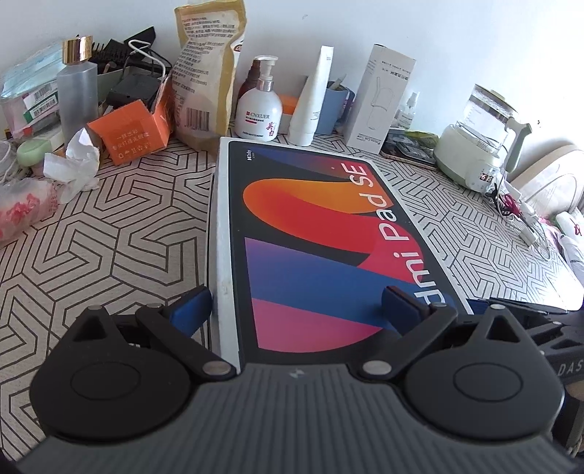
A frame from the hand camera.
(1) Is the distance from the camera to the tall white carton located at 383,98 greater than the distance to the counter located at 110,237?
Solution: yes
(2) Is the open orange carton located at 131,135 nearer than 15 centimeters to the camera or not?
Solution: no
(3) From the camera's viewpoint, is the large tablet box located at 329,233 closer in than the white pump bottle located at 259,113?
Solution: yes
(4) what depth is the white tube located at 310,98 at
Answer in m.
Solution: 0.42
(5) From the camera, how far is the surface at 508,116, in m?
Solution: 0.43
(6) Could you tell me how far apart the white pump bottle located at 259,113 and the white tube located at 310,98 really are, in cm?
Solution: 9
